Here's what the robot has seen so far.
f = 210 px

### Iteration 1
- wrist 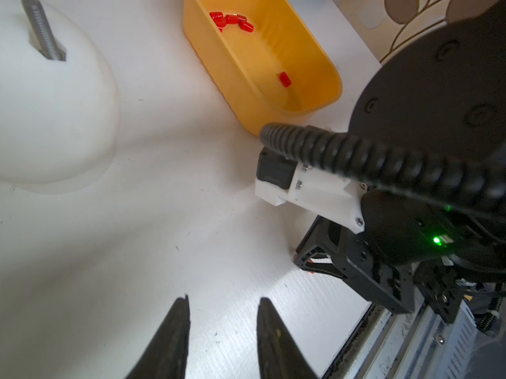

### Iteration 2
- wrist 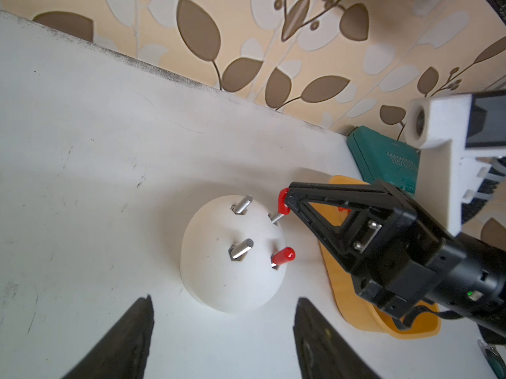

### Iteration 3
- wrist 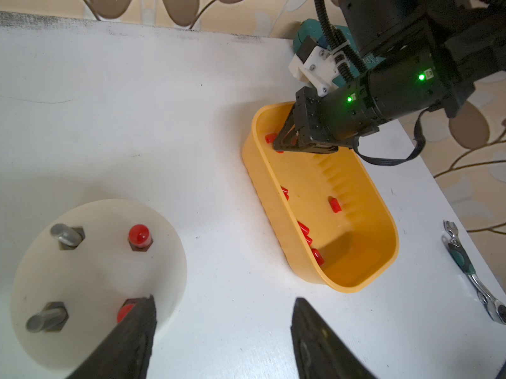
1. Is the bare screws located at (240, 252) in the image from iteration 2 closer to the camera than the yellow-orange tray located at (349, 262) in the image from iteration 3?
Yep.
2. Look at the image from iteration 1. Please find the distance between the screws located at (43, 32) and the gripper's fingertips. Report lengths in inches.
About 6.2 inches.
